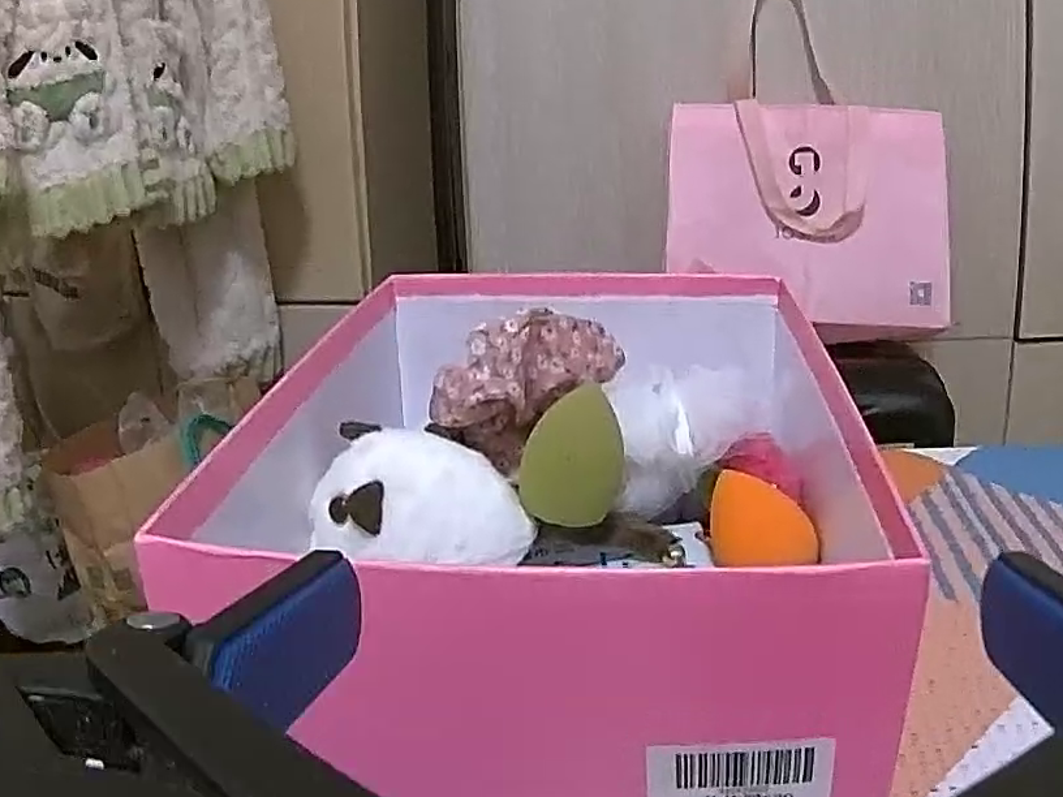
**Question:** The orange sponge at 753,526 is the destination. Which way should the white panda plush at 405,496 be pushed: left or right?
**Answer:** right

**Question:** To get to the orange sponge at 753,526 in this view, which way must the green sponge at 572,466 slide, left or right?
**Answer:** right

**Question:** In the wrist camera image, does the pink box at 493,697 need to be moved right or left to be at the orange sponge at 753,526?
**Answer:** right

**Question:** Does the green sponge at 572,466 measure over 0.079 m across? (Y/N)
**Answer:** N

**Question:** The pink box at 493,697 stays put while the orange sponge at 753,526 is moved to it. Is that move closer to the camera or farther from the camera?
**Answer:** closer

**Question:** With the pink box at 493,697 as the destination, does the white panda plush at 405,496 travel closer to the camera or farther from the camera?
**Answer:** closer

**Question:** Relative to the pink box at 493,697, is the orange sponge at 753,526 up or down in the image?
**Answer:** up

